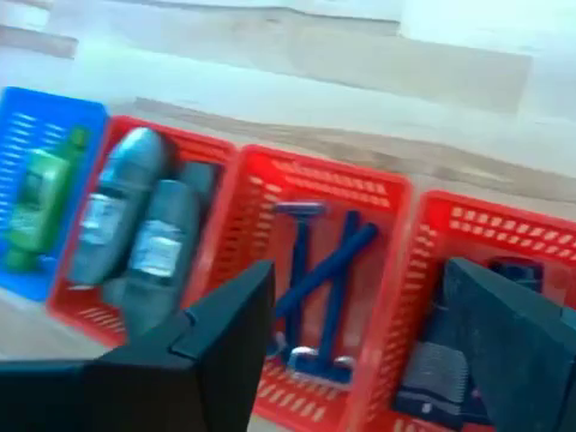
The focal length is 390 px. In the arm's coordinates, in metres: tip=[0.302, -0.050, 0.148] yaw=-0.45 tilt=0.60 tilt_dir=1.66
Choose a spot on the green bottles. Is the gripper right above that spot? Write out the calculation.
Green bottles: pixel (39, 191)
Spot straight below the gripper: (422, 277)
Offset right in the image ≈ -0.291 m
Offset up in the image ≈ 0.064 m
Image right, in the arm's axes = (cos(yaw), sin(yaw)) = (cos(-0.45), sin(-0.45)) = (0.900, -0.435)
Image up, in the arm's axes = (-sin(yaw), cos(yaw)) = (0.435, 0.900)
Move = offset right · image right + offset up · image up = -0.291 · (0.900, -0.435) + 0.064 · (0.435, 0.900) = (-0.234, 0.184) m
Target = tip + move = (0.302, -0.050) + (-0.234, 0.184) = (0.068, 0.134) m
Distance to move = √((-0.234)² + 0.184²) = 0.298 m
Lined up (within 0.02 m)? 0.298 ≥ 0.02, so no
